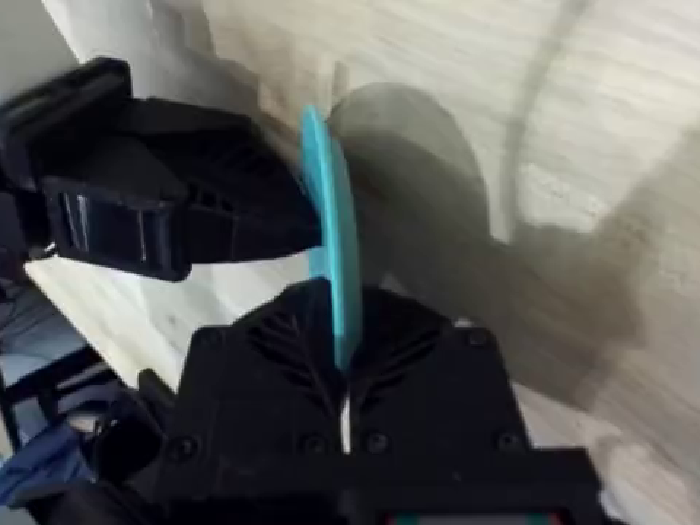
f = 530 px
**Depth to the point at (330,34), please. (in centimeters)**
From where the picture was taken, the point at (330,34) is about 20.6 cm away.

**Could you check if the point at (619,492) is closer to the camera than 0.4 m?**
Yes

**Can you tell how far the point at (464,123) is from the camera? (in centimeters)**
The distance from the camera to the point at (464,123) is 18.4 cm.

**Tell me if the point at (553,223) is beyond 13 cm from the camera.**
Yes

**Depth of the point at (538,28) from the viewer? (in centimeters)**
The z-distance from the camera to the point at (538,28) is 15.7 cm.

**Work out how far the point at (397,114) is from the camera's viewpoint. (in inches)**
The estimated depth of the point at (397,114) from the camera is 7.9 in.

